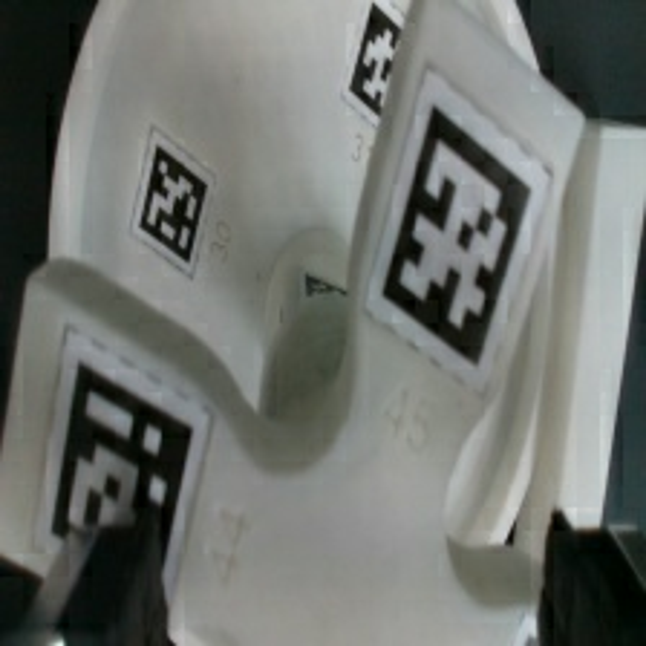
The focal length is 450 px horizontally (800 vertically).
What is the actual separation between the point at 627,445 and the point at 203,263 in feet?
0.679

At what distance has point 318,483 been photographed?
88 mm

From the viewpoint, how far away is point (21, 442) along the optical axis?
0.085 metres

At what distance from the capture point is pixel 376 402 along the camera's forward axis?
0.085 m

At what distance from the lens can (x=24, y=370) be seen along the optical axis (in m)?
0.080

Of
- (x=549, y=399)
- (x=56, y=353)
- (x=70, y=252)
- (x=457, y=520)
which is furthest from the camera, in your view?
(x=457, y=520)

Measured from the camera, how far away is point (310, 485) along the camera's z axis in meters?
0.087

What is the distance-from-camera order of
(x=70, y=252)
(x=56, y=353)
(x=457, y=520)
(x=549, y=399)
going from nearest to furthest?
(x=56, y=353) < (x=70, y=252) < (x=549, y=399) < (x=457, y=520)

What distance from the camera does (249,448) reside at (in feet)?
0.285

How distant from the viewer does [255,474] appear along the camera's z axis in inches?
3.40

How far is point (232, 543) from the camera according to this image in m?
0.088

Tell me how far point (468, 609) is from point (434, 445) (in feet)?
0.073

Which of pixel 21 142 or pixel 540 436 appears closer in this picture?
pixel 21 142

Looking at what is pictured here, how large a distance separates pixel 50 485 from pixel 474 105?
8.5 cm

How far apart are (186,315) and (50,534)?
0.111 metres

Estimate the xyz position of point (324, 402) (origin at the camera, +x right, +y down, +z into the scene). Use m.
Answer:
(-0.001, 0.010, 0.095)

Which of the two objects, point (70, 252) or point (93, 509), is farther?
point (70, 252)

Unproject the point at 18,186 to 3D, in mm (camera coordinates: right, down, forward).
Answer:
(-122, -29, 180)

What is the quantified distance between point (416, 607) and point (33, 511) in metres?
0.075

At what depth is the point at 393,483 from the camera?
89mm

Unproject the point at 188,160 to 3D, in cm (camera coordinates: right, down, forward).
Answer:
(-5.5, -3.5, 18.2)

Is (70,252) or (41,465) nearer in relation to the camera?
(41,465)
